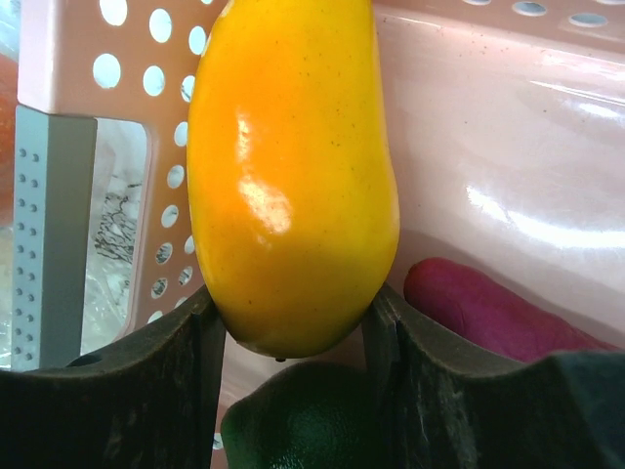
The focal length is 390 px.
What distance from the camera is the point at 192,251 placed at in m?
0.16

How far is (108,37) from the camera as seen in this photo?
0.09 meters

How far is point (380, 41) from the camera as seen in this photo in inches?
5.34

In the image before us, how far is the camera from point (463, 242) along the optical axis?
0.14m

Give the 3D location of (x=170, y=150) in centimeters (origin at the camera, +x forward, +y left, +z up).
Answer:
(12.4, 4.6, 2.8)

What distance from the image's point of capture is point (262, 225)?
0.315ft

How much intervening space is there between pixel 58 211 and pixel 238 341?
6.2 centimetres

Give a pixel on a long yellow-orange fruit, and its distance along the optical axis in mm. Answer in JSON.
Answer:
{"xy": [294, 176], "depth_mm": 94}

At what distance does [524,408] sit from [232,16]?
101 millimetres

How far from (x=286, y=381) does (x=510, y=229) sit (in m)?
0.10

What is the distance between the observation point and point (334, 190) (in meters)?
0.10

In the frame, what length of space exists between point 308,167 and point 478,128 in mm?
73

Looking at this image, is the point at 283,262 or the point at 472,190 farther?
the point at 472,190

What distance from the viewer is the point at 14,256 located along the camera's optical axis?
9.9cm

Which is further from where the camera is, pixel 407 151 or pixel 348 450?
pixel 407 151

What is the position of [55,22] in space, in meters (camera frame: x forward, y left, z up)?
(0.080, 0.055, 0.045)

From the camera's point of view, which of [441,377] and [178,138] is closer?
[441,377]

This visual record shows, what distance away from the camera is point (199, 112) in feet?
0.33
